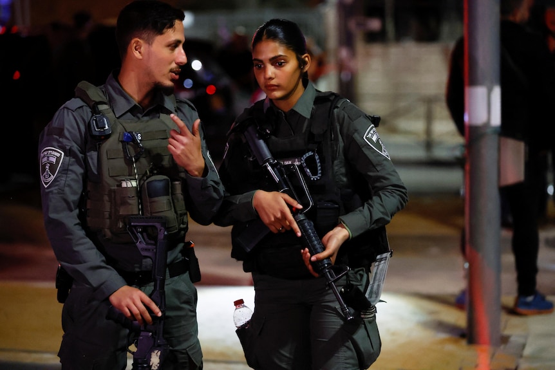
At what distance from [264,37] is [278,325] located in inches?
46.7

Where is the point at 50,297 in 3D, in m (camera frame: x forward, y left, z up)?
(12.96, 1.75, -0.87)

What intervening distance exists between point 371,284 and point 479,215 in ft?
12.7

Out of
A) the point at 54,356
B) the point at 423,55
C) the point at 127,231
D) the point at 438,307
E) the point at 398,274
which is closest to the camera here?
the point at 127,231

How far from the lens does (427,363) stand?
9961mm

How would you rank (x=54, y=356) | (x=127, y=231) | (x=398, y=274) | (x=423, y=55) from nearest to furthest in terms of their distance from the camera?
1. (x=127, y=231)
2. (x=54, y=356)
3. (x=398, y=274)
4. (x=423, y=55)

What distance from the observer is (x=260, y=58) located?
22.2ft

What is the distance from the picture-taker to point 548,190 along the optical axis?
21016 millimetres

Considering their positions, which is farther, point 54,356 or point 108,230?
point 54,356

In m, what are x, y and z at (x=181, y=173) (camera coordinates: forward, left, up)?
(6.56, 0.38, 0.05)

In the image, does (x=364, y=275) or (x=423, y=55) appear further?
(x=423, y=55)

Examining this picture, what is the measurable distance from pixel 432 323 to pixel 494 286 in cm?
99

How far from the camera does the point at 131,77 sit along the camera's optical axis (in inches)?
258

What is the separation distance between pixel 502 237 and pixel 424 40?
2979 cm

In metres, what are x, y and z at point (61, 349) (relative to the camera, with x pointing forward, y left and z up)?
(6.48, 0.83, -0.63)

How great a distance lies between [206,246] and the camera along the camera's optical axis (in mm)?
17000

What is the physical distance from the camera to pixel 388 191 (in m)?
6.70

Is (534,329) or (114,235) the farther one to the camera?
(534,329)

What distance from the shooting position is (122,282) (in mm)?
6164

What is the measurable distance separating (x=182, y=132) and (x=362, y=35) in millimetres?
39704

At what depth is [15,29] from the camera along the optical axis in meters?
14.2

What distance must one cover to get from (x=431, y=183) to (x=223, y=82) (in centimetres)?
718

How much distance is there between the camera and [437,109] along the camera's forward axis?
1528 inches
